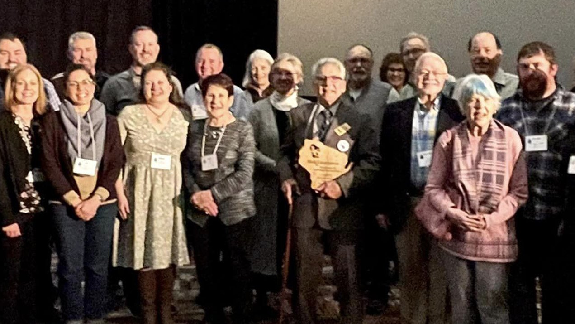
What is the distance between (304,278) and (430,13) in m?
2.86

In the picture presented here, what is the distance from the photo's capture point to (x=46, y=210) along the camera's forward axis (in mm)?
3442

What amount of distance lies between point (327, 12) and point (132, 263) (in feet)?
9.55

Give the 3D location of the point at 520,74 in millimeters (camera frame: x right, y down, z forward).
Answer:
(1054, -393, 3190)

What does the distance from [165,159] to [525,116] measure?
5.57 ft

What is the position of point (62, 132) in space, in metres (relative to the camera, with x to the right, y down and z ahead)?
(-1.07, -0.14, 3.27)

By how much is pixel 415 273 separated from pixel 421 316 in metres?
0.21

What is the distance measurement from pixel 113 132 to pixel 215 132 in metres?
0.50

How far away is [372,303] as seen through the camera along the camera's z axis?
4.16m

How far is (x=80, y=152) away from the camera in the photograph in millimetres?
3280

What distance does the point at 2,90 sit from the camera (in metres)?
3.69

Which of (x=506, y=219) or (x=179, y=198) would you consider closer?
(x=506, y=219)

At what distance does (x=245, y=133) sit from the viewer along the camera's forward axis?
3.48 metres

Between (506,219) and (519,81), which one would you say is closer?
(506,219)

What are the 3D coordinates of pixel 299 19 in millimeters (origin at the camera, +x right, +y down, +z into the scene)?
(96, -1138, 5611)

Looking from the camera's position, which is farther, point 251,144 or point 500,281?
point 251,144

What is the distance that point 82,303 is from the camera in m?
3.48

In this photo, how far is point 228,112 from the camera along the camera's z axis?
11.6ft

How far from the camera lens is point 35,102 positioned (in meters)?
3.36

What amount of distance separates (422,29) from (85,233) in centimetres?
326

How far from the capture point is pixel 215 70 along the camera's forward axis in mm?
4259
